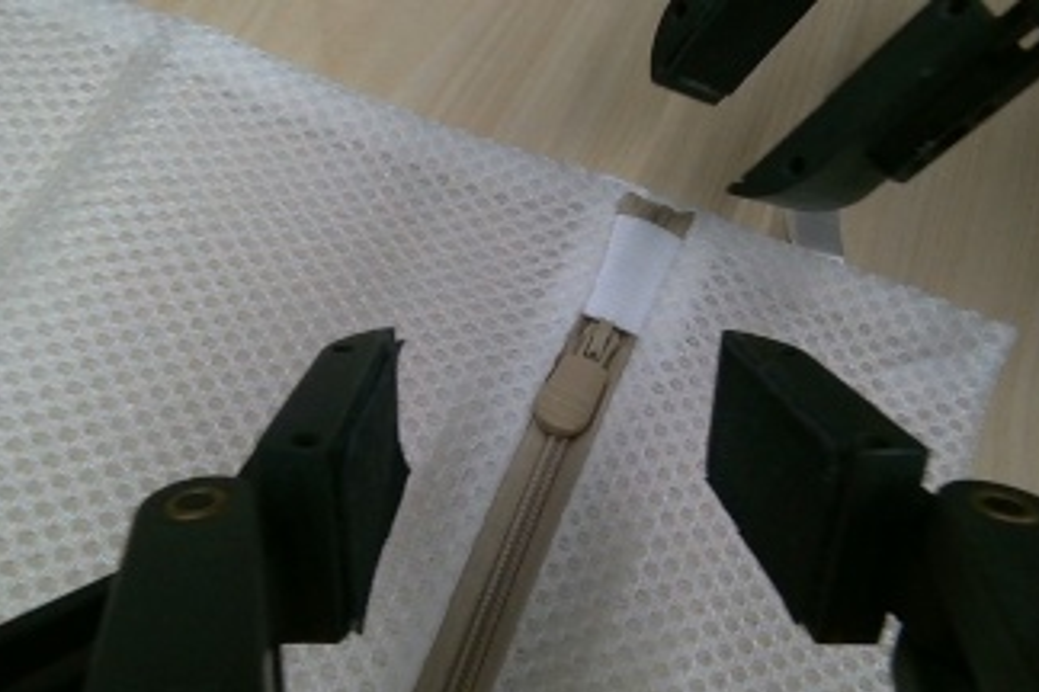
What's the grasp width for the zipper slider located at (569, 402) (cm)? 1.1
